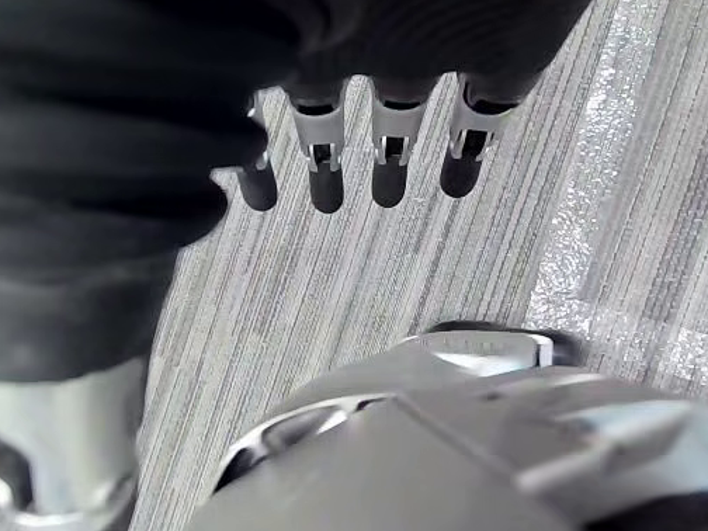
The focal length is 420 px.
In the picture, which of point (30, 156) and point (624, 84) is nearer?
point (30, 156)

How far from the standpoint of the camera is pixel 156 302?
2.43 inches

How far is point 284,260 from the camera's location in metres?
0.695

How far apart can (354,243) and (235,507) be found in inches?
21.02

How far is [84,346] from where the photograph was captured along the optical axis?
55mm

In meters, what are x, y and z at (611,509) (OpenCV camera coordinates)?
(0.065, 0.062, 0.112)

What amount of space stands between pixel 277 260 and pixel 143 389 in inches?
25.21

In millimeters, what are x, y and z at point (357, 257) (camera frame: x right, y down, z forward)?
(4, -12, 648)

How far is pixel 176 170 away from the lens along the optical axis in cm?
5.3

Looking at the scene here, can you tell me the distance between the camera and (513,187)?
586 millimetres

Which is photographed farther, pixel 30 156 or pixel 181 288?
pixel 181 288

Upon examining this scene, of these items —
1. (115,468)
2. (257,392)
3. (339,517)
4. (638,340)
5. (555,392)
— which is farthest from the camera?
(257,392)

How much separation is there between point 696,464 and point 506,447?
0.072 meters

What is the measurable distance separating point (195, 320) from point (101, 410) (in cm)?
73.9

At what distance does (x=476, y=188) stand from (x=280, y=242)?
0.316m

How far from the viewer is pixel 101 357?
0.187ft

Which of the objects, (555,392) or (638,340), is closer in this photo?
(555,392)

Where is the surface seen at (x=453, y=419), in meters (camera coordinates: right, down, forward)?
(0.034, 0.054, 0.151)

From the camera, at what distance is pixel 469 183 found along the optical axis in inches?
6.61

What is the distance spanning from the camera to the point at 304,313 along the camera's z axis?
2.199 ft

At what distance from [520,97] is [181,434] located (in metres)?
0.784

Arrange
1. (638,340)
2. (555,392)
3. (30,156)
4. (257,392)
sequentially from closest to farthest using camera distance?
(30,156), (555,392), (638,340), (257,392)

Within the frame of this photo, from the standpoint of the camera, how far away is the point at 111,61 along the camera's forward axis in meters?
0.042
